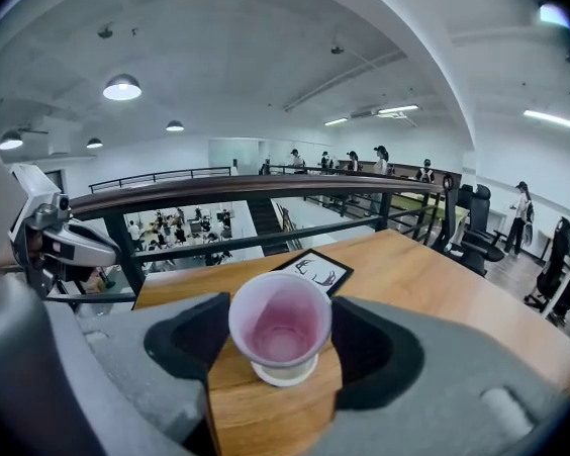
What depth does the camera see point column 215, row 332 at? 6.9cm
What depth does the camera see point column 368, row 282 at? 37.1cm
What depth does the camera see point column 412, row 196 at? 176.9cm
